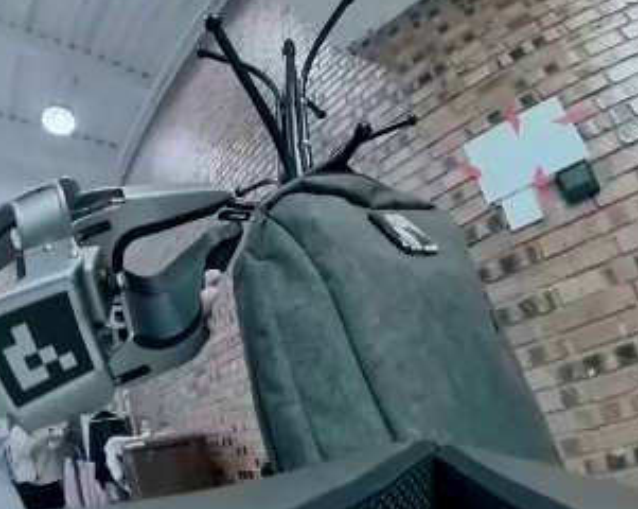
* **the backpack seen at (363, 334) to the surface at (427, 361) straight line:** 4.7 centimeters
* **the backpack seen at (363, 334) depth value:** 19.7 centimeters
* **the surface at (361, 412) depth:** 17.3 centimeters
* **depth excess of the surface at (516, 153) over the surface at (427, 361):** 56.0 centimeters
* **camera depth of the surface at (393, 81):** 116.9 centimeters
* **nearer to lens (the surface at (321, 378) / the surface at (399, 92)):** The surface at (321, 378)
* **the surface at (393, 81) → the surface at (516, 153) length:** 62.4 centimeters
* **camera depth of the surface at (168, 319):** 19.9 centimeters
